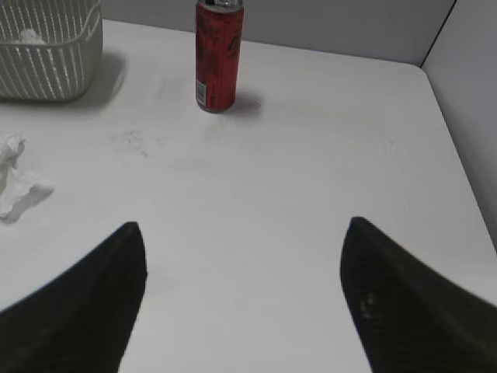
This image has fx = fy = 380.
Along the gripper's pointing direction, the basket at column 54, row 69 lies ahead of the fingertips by 14.6 in.
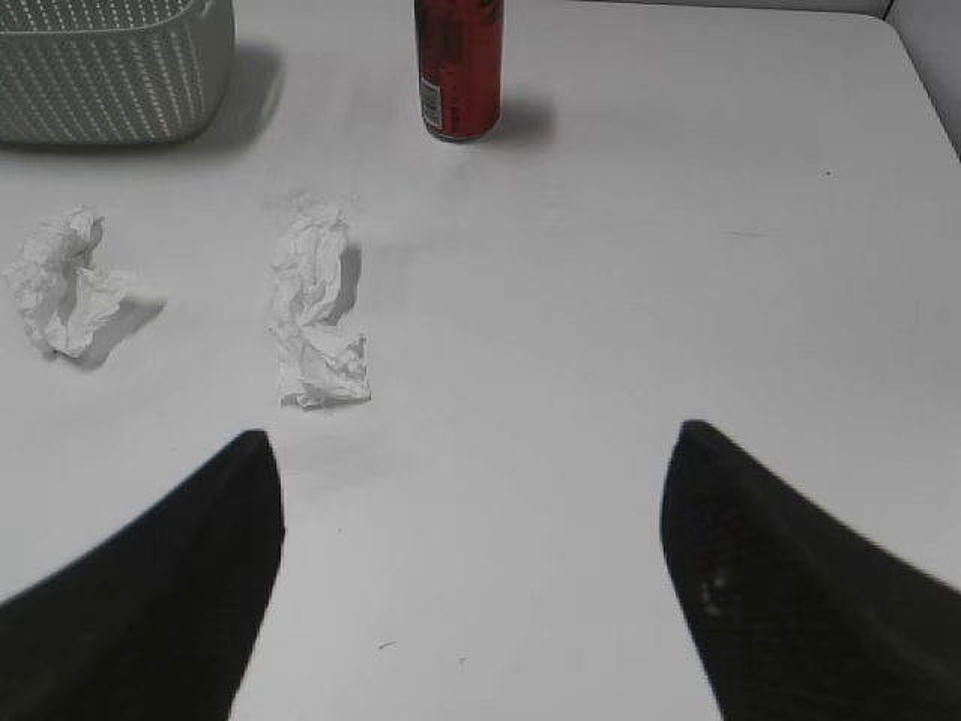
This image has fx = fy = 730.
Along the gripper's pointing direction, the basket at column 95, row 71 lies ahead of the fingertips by 14.8 in.
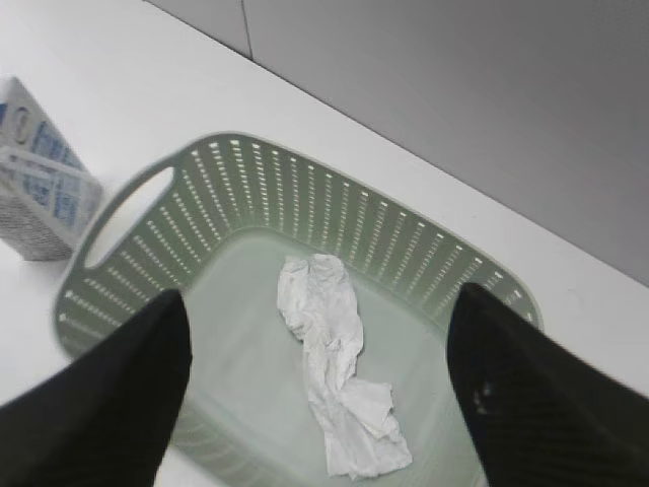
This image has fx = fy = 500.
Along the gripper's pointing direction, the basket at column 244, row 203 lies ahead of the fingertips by 8.2 in.
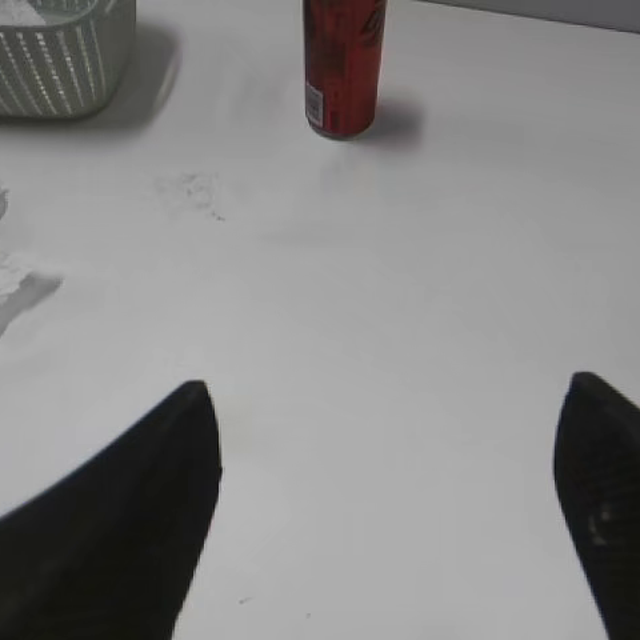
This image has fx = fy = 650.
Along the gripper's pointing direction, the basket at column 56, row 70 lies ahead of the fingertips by 14.6 in.
